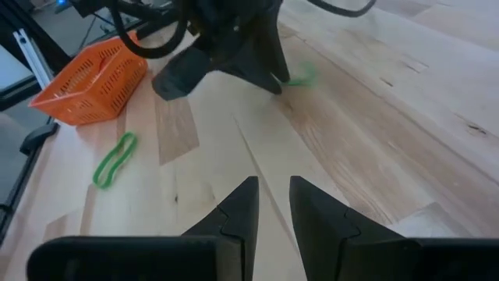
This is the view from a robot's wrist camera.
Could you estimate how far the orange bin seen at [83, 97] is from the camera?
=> 311 millimeters
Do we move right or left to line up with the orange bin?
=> left
